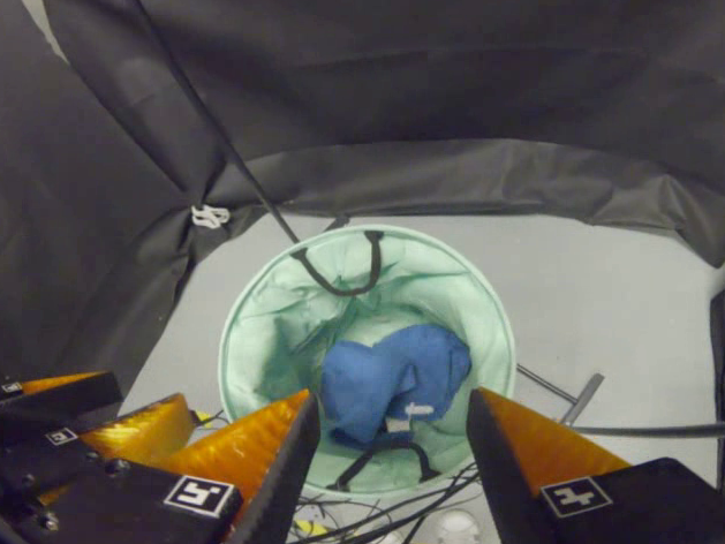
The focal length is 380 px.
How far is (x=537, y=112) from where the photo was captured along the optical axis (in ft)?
2.205

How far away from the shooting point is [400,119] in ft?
2.487

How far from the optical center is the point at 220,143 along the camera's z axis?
2.043 ft

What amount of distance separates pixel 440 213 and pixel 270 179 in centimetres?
49.3

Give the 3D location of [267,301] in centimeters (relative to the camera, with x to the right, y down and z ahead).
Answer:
(-11.9, 4.2, 45.1)

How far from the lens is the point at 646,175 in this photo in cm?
74.8

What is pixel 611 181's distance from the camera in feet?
2.607

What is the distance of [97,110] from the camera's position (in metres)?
0.649

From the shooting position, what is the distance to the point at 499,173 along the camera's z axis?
0.865 m

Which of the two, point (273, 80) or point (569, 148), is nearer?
point (273, 80)

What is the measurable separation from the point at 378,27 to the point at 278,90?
0.277 m

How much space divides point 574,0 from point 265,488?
0.749 meters

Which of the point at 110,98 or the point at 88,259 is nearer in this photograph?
the point at 110,98

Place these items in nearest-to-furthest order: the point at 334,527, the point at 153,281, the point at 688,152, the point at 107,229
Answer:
the point at 334,527 < the point at 688,152 < the point at 107,229 < the point at 153,281

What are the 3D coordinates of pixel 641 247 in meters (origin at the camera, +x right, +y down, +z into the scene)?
(0.765, -0.068, 0.805)

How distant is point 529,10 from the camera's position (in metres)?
0.423

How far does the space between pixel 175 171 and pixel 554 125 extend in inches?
39.07

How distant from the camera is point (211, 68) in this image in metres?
0.624

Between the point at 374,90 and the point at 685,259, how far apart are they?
0.982m

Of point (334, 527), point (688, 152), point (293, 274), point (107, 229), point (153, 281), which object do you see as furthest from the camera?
point (153, 281)

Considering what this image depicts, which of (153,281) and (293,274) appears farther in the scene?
(153,281)

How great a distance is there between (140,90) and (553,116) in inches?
38.46

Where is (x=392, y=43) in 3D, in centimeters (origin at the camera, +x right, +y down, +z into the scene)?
(4.5, -47.0, 54.9)
